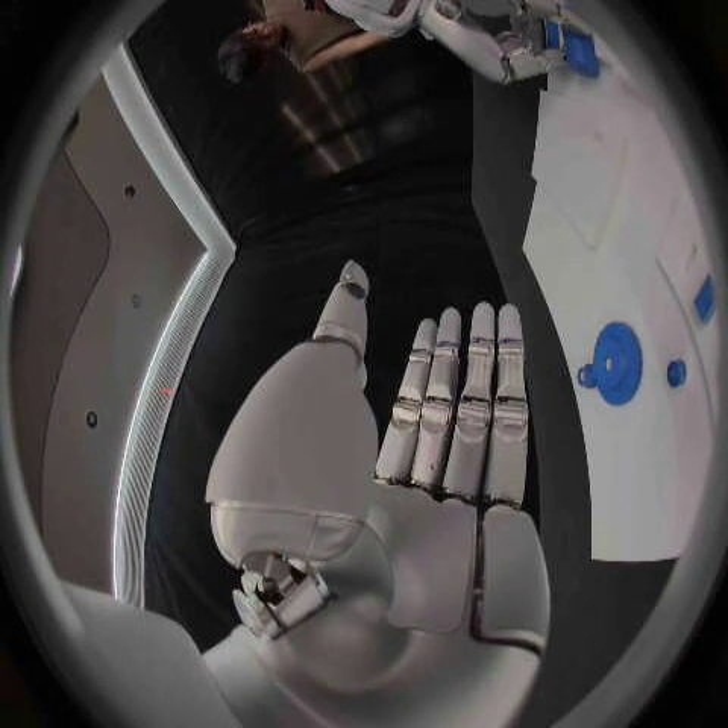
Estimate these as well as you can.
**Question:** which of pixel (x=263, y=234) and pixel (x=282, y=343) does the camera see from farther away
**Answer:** Of pixel (x=263, y=234) and pixel (x=282, y=343), the one sitting further away is pixel (x=263, y=234).

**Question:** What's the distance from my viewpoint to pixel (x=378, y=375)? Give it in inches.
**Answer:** Relative to the camera, pixel (x=378, y=375) sits at a depth of 29.2 inches.

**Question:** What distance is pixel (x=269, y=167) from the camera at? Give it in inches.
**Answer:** Pixel (x=269, y=167) lies at roughly 40.1 inches from the camera.

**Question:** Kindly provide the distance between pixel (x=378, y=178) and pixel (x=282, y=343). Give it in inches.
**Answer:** The direct distance between pixel (x=378, y=178) and pixel (x=282, y=343) works out to 36.8 inches.

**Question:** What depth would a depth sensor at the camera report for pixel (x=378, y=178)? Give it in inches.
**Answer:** The camera depth at pixel (x=378, y=178) is 40.9 inches.

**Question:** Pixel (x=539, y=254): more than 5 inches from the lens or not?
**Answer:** yes

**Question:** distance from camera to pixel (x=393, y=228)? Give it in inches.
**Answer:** The z-distance from the camera to pixel (x=393, y=228) is 39.3 inches.

